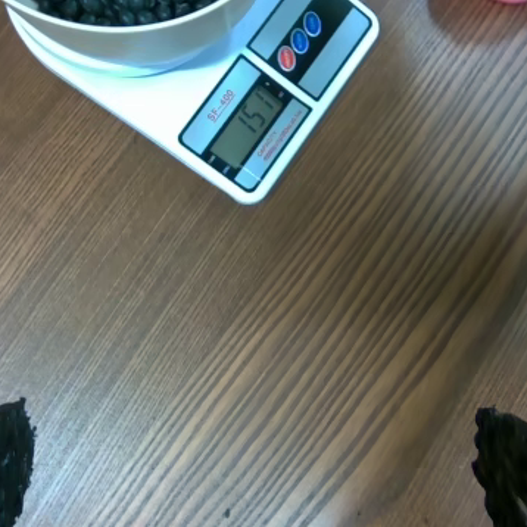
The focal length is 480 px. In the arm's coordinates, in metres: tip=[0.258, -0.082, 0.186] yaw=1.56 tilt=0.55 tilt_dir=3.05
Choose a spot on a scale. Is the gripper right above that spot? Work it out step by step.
Scale: pixel (231, 108)
Spot straight below the gripper: (248, 349)
Gap right in the image ≈ -0.013 m
Gap up in the image ≈ 0.144 m
Image right, in the arm's axes = (cos(yaw), sin(yaw)) = (cos(1.56), sin(1.56)) = (0.011, 1.000)
Image up, in the arm's axes = (-sin(yaw), cos(yaw)) = (-1.000, 0.011)
Move = gap right * image right + gap up * image up = -0.013 * (0.011, 1.000) + 0.144 * (-1.000, 0.011) = (-0.144, -0.011) m
Goal = tip + move = (0.258, -0.082) + (-0.144, -0.011) = (0.114, -0.093) m
Length of the move = sqrt((-0.144)^2 + (-0.011)^2) = 0.144 m
Lined up (within 0.02 m)? 0.144 >= 0.02, so no
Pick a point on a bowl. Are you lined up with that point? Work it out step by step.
Bowl: pixel (161, 43)
Spot straight below the gripper: (248, 349)
Gap right in the image ≈ -0.042 m
Gap up in the image ≈ 0.142 m
Image right, in the arm's axes = (cos(yaw), sin(yaw)) = (cos(1.56), sin(1.56)) = (0.011, 1.000)
Image up, in the arm's axes = (-sin(yaw), cos(yaw)) = (-1.000, 0.011)
Move = gap right * image right + gap up * image up = -0.042 * (0.011, 1.000) + 0.142 * (-1.000, 0.011) = (-0.142, -0.040) m
Goal = tip + move = (0.258, -0.082) + (-0.142, -0.040) = (0.116, -0.122) m
Length of the move = sqrt((-0.142)^2 + (-0.040)^2) = 0.148 m
Lined up (within 0.02 m)? 0.148 >= 0.02, so no
